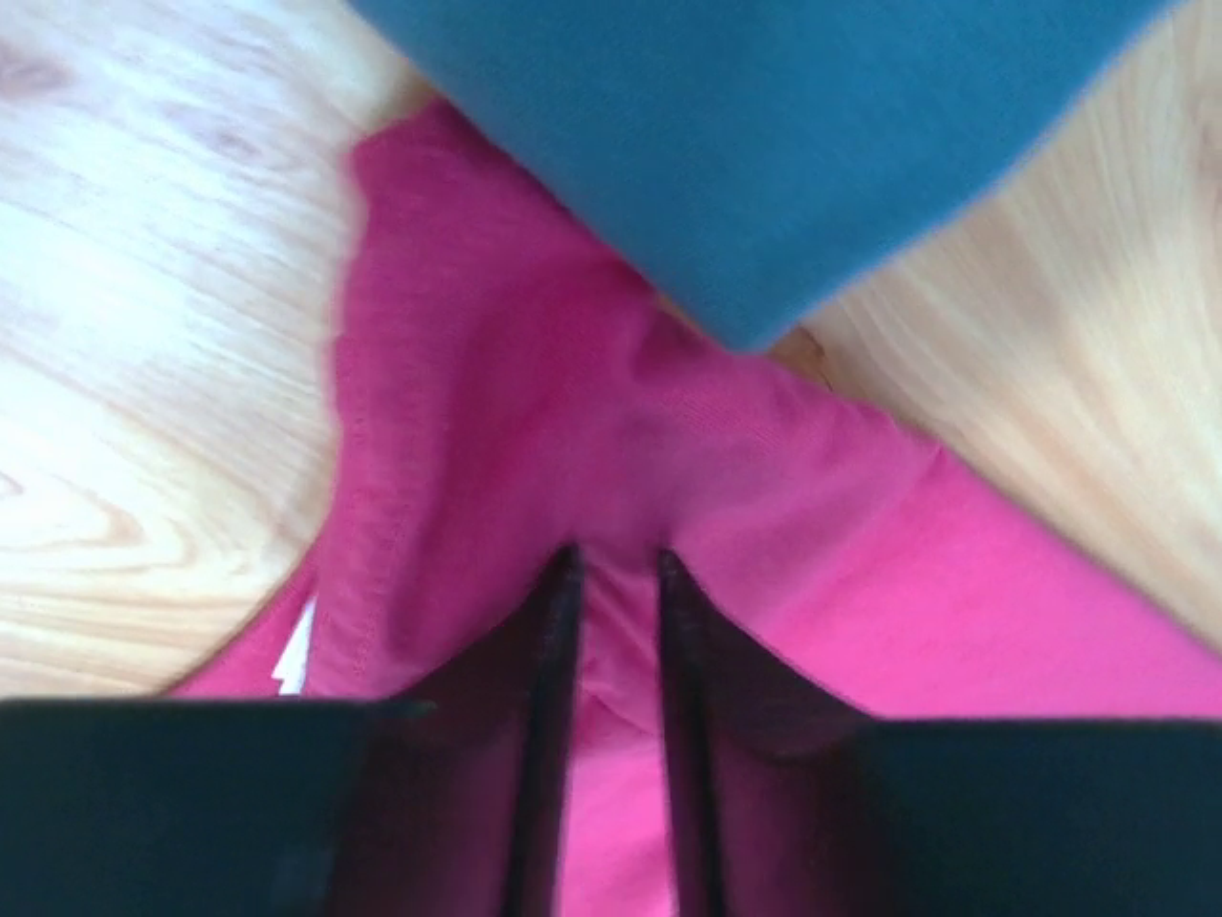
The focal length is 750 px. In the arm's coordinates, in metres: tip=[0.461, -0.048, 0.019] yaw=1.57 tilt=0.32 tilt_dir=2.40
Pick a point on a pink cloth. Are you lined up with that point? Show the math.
Pink cloth: at (527, 409)
Going straight down, the gripper lands at: (618, 566)
Gap right in the image ≈ -0.015 m
Gap up in the image ≈ 0.038 m
Image right, in the arm's axes = (cos(yaw), sin(yaw)) = (cos(1.57), sin(1.57)) = (0.001, 1.000)
Image up, in the arm's axes = (-sin(yaw), cos(yaw)) = (-1.000, 0.001)
Move = gap right × image right + gap up × image up = -0.015 × (0.001, 1.000) + 0.038 × (-1.000, 0.001) = (-0.038, -0.015) m
Target = tip + move = (0.461, -0.048) + (-0.038, -0.015) = (0.423, -0.063) m
Distance to move = √((-0.038)² + (-0.015)²) = 0.041 m
Lined up (within 0.02 m)? 0.041 ≥ 0.02, so no
